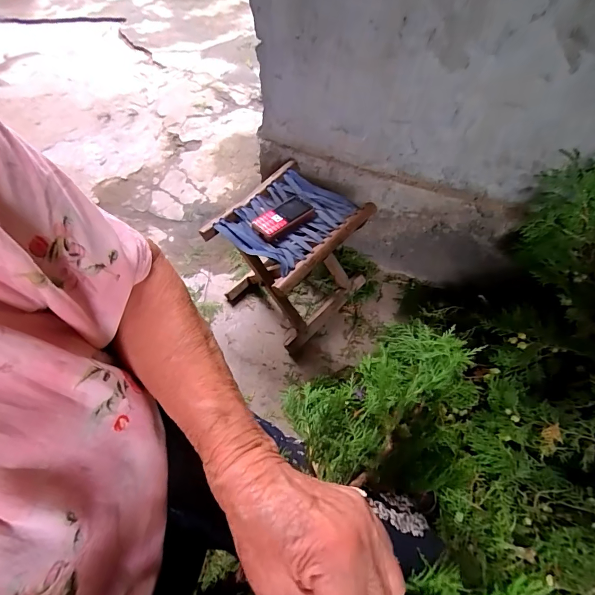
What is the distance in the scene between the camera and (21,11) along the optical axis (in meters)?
1.708

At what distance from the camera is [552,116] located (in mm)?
578

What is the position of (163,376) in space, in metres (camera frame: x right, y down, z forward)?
(-0.097, 0.057, 0.263)

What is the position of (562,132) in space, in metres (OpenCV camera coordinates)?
(0.417, -0.261, 0.590)

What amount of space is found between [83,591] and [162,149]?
121.7 centimetres

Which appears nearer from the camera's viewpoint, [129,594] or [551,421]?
[129,594]

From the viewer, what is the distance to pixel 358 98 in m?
0.670

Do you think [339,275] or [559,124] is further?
[339,275]

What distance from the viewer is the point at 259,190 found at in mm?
748

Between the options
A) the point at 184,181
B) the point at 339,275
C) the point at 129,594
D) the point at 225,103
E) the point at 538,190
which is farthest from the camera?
the point at 225,103

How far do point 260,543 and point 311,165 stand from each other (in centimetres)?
73.2

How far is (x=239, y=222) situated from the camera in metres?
0.706

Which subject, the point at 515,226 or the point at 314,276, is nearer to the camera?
the point at 515,226

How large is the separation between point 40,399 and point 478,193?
745 mm

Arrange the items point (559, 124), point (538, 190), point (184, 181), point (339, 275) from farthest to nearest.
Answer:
point (184, 181) → point (339, 275) → point (538, 190) → point (559, 124)

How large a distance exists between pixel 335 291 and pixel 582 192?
1.579 ft

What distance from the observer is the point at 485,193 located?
70.1cm

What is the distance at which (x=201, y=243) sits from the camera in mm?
977

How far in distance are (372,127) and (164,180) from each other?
26.94 inches

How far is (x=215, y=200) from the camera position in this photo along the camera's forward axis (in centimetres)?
107.5

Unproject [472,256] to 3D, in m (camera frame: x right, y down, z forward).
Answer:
(0.371, -0.088, 0.799)

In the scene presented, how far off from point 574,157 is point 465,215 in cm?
18.5

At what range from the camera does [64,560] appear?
0.215 metres
